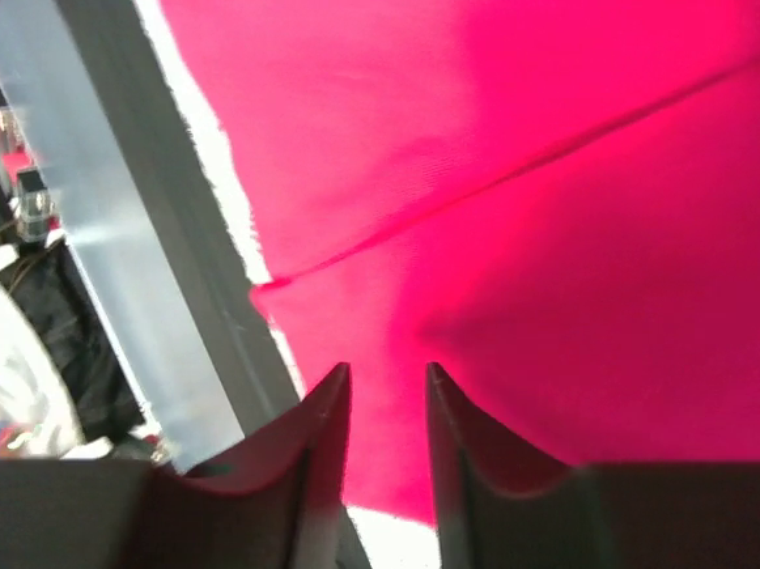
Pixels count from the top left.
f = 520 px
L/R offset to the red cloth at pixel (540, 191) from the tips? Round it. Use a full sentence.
The off-center distance of the red cloth at pixel (540, 191) from the gripper centerline is 3 cm right.
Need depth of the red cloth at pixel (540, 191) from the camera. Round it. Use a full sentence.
The distance between the camera and the red cloth at pixel (540, 191) comes out to 11 cm.
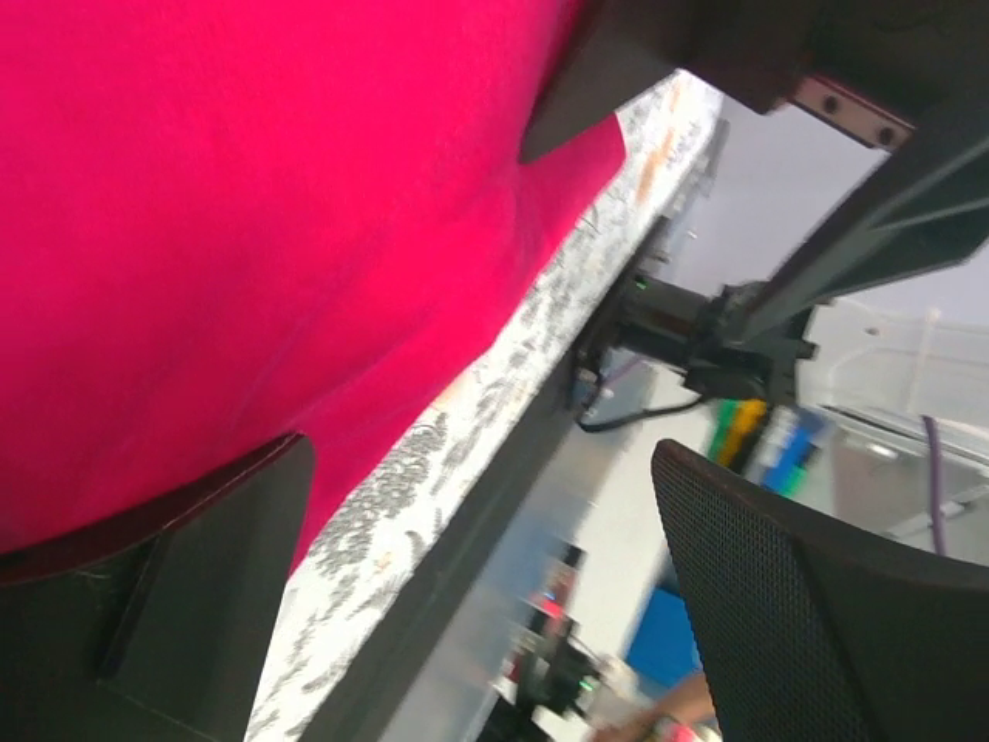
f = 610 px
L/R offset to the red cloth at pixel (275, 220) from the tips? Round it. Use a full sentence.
The off-center distance of the red cloth at pixel (275, 220) from the gripper centerline is 3 cm left.
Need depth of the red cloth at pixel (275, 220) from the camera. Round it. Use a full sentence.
The distance between the camera and the red cloth at pixel (275, 220) comes out to 11 cm.
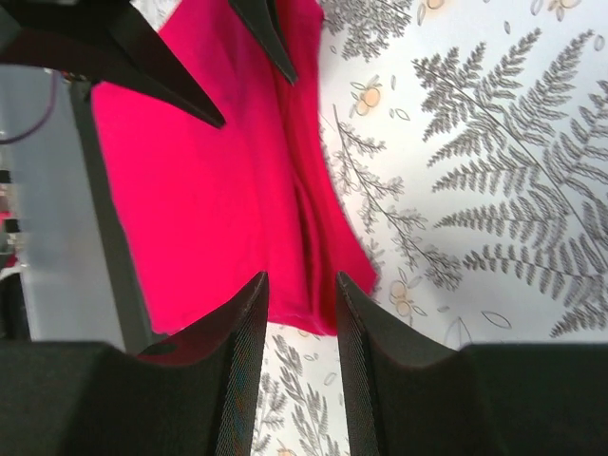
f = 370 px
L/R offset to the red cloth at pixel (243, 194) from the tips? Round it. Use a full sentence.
The off-center distance of the red cloth at pixel (243, 194) from the gripper centerline is 4 cm left.
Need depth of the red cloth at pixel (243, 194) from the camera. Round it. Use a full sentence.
The distance between the camera and the red cloth at pixel (243, 194) comes out to 25 cm.
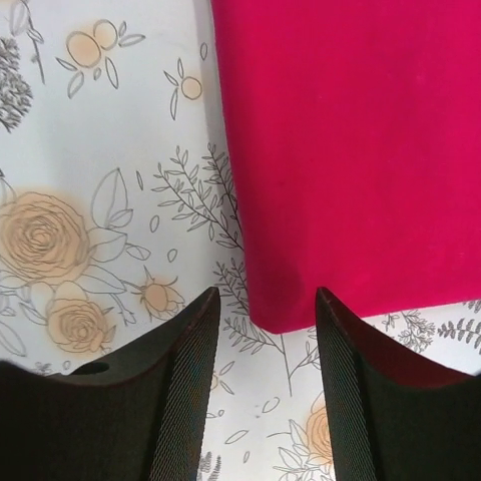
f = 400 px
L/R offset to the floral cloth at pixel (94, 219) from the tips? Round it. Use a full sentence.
The off-center distance of the floral cloth at pixel (94, 219) from the gripper centerline is 7 cm left.
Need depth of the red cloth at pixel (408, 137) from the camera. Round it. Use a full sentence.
The distance between the camera and the red cloth at pixel (408, 137) comes out to 16 cm.
